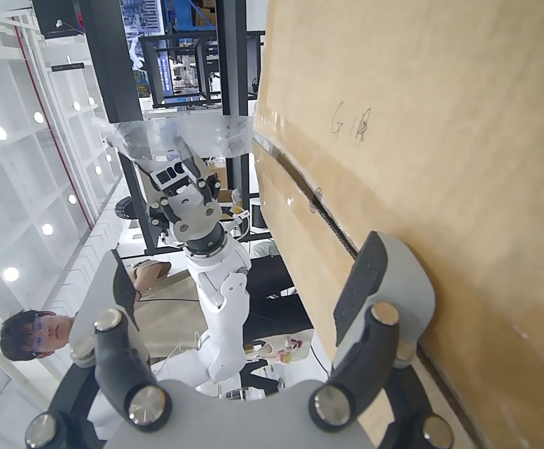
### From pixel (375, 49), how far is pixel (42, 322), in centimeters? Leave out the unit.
137.4

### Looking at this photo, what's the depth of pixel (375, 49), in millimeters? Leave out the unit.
102

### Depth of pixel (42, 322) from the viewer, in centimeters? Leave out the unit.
92.3

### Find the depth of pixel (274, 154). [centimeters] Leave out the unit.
22.3

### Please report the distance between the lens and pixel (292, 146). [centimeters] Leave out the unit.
18.6

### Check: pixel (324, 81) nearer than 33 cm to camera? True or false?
true

